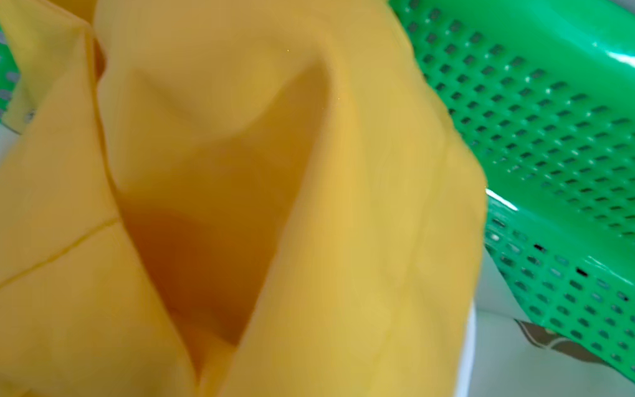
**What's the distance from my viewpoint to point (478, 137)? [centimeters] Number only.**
18.8

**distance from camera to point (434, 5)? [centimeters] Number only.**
12.9

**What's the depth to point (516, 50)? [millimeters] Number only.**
131

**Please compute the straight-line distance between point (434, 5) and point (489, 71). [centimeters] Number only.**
3.3

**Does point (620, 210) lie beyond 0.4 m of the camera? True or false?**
false

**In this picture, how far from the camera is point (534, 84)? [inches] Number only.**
5.6

